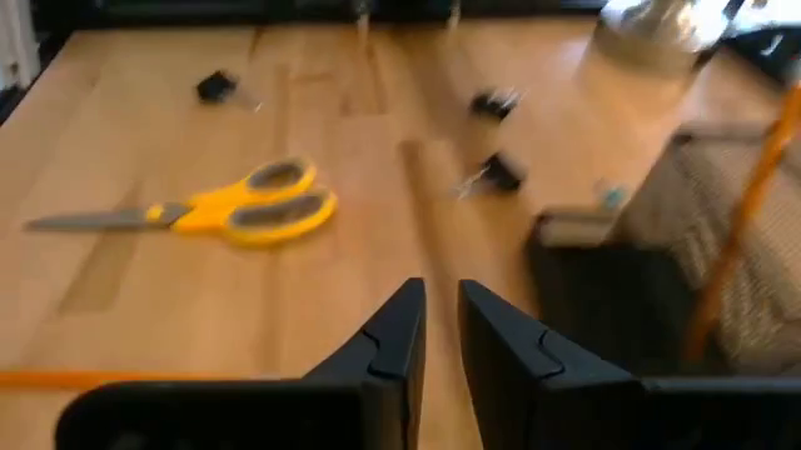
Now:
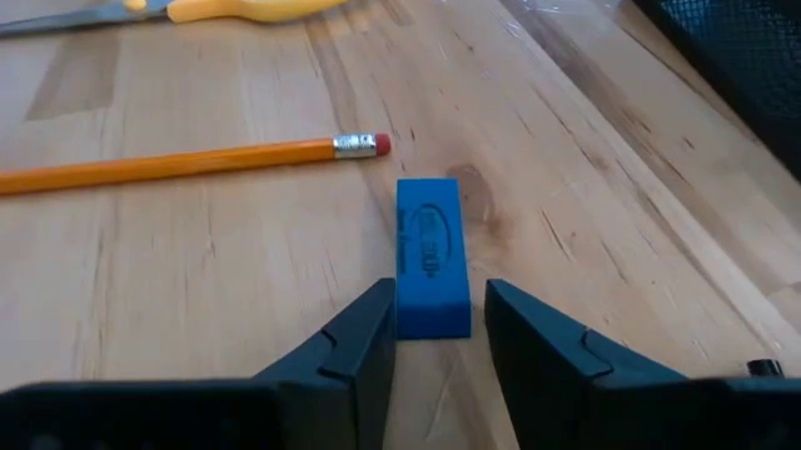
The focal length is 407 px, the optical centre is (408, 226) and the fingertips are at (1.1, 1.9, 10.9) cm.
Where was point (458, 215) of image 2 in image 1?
out of view
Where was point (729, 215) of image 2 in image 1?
out of view
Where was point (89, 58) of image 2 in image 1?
[110, 258]
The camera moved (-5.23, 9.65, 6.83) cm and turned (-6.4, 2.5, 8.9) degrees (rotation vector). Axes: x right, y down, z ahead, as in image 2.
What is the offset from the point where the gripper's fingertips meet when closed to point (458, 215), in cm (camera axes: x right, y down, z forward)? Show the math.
In image 1: out of view, so can't triangulate
Estimated depth ≈ 12.0 cm
Right of the camera = (x - centre x) · depth / focal length = (458 - 408) · 12.0 / 407 = 1.5 cm
Down from the camera = (y - centre y) · depth / focal length = (215 - 226) · 12.0 / 407 = -0.3 cm
From the fingertips = (right, down, depth) - fingertips = (1.5, -0.3, 12.0) - (1.1, 1.9, 10.9) = (0.4, -2.2, 1.1) cm
Would closing now pinch that exact spot? no
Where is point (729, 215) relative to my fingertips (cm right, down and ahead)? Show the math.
In image 1: out of view, so can't triangulate
Estimated depth ≈ 12.9 cm
Right of the camera = (x - centre x) · depth / focal length = (729 - 408) · 12.9 / 407 = 10.2 cm
Down from the camera = (y - centre y) · depth / focal length = (215 - 226) · 12.9 / 407 = -0.3 cm
From the fingertips = (right, down, depth) - fingertips = (10.2, -0.3, 12.9) - (1.1, 1.9, 10.9) = (9.1, -2.2, 2.0) cm
Would closing now pinch that exact spot? no
